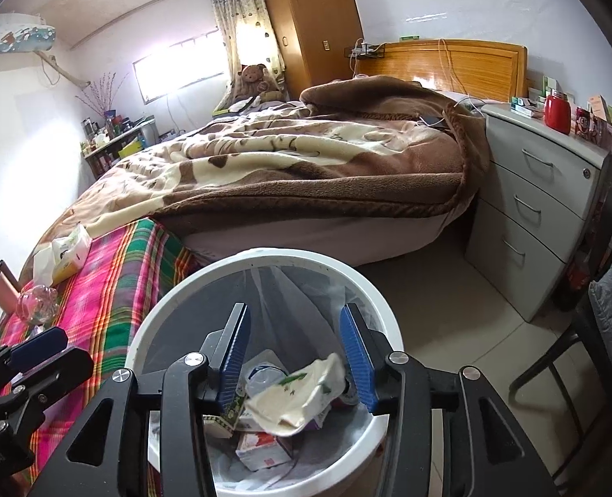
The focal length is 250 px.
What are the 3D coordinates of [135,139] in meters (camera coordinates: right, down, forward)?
(-1.560, -1.019, 1.803)

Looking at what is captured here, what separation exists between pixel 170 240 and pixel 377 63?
171.3 centimetres

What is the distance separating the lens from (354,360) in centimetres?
8.9

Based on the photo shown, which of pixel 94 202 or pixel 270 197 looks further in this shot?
pixel 94 202

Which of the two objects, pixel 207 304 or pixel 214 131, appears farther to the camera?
pixel 214 131

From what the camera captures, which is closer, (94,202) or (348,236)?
(348,236)

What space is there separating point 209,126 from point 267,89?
1048 millimetres

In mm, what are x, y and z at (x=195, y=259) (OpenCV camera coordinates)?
(-233, 24, 500)

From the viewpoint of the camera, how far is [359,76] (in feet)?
4.55

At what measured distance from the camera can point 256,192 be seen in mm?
486

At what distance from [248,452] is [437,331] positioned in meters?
0.65

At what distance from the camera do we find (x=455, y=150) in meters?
0.56

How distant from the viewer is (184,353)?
0.24 meters

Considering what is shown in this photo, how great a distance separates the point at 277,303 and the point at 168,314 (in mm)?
125

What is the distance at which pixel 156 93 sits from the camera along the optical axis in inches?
74.99

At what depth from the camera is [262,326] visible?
295 mm

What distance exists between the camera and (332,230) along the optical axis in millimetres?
531

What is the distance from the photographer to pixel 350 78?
65.28 inches

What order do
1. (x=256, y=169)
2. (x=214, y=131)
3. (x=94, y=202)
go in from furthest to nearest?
(x=214, y=131) → (x=94, y=202) → (x=256, y=169)

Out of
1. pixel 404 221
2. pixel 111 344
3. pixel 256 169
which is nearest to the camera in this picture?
pixel 111 344

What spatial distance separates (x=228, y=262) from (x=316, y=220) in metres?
0.28

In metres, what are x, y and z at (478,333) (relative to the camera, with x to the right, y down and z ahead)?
(0.533, 0.258, 0.614)

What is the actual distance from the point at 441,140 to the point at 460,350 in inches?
23.29
